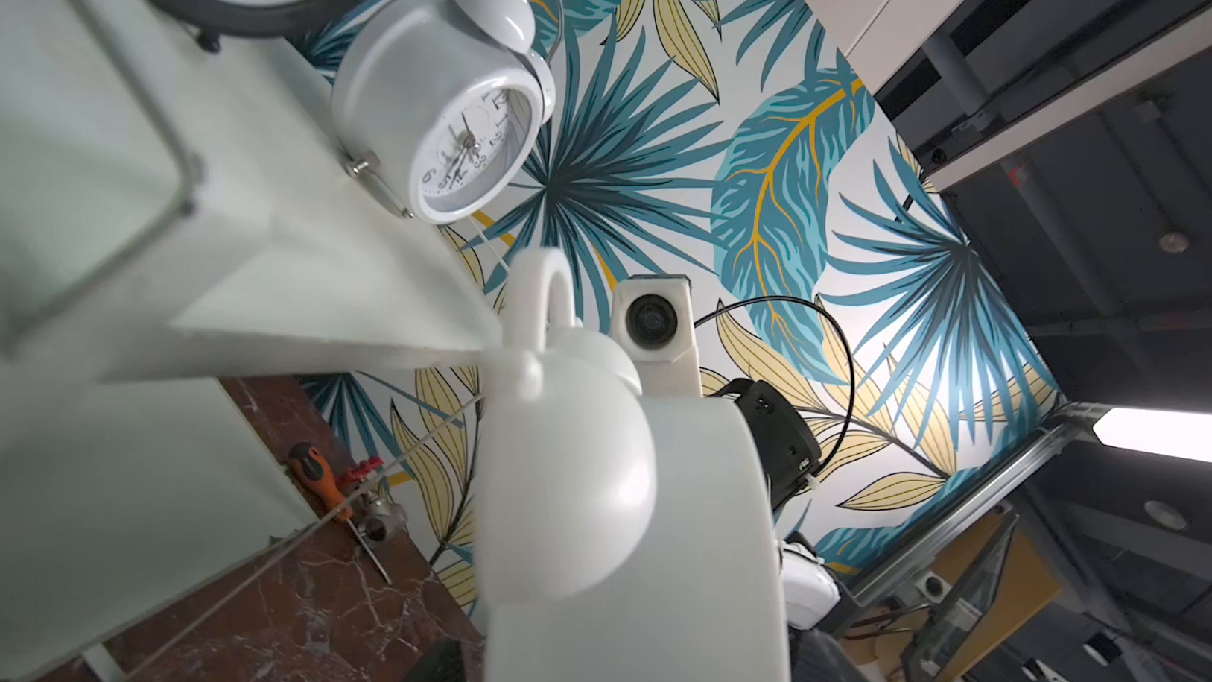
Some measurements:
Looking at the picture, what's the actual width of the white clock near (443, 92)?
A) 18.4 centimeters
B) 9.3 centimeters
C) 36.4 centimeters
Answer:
B
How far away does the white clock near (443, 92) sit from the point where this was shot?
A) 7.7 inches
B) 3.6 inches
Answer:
A
